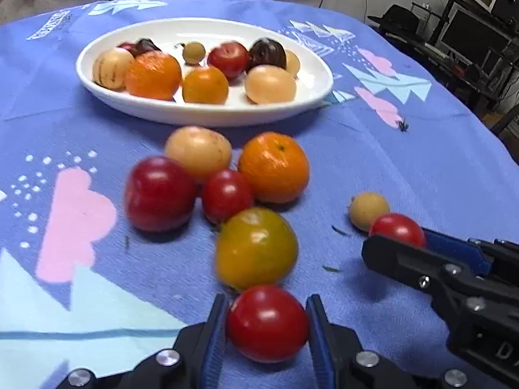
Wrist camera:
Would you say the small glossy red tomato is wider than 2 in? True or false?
False.

